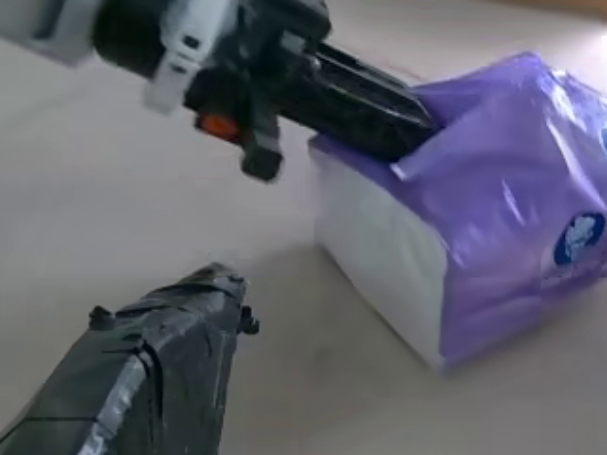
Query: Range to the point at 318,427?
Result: 0.251 metres, roughly.
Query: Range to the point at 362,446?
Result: 0.246 metres, roughly.
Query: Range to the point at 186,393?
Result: 0.083 metres, roughly.
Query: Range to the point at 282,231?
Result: 0.322 metres, roughly.
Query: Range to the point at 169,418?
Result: 0.078 metres, roughly.
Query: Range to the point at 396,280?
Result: 0.268 metres, roughly.
